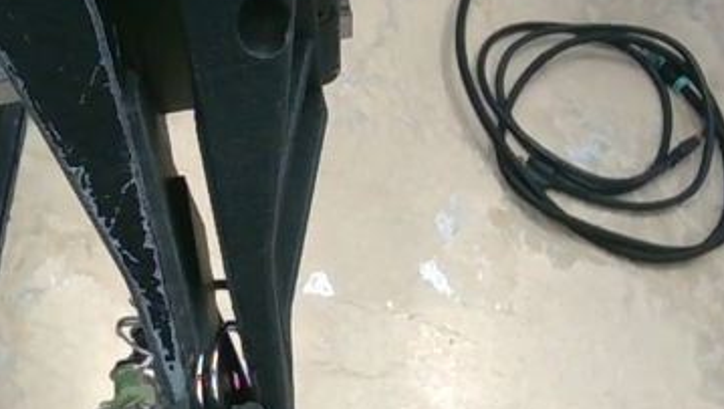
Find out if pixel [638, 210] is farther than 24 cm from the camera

Yes

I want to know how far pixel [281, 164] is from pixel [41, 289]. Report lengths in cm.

36 cm

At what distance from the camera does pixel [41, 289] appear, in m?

0.46 m

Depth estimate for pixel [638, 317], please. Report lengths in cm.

55 cm

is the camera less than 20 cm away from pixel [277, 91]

Yes

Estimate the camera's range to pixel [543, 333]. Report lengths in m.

0.52 m

